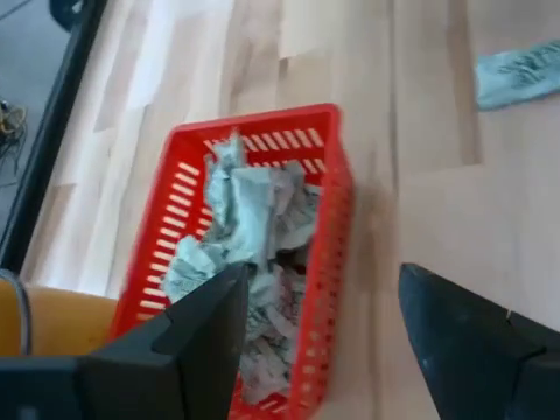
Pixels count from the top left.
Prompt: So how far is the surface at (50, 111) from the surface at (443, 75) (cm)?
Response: ~40 cm

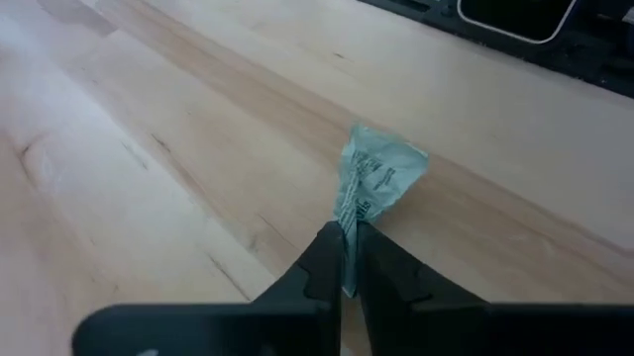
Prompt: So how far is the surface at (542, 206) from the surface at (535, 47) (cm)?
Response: ~7 cm

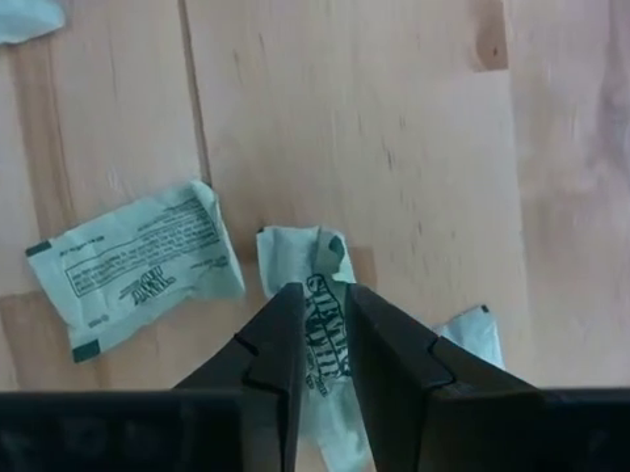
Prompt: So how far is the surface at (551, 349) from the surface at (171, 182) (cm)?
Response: ~12 cm

